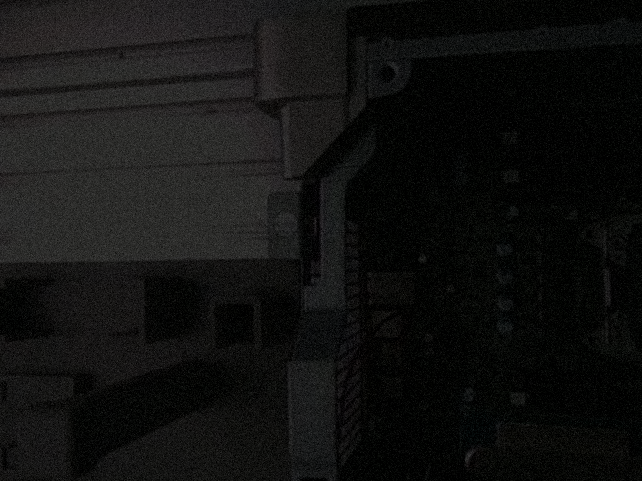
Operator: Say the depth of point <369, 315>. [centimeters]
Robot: 34.2 cm or so.
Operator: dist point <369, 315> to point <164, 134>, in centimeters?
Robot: Estimated: 18.6 cm.
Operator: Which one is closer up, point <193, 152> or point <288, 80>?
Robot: Point <288, 80> sits closer.
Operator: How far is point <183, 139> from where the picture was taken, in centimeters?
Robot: Roughly 42.5 cm.
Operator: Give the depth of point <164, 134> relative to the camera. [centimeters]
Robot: Looks like 42.9 cm.
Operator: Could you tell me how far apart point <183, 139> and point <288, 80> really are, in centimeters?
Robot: Around 21.1 cm, point to point.
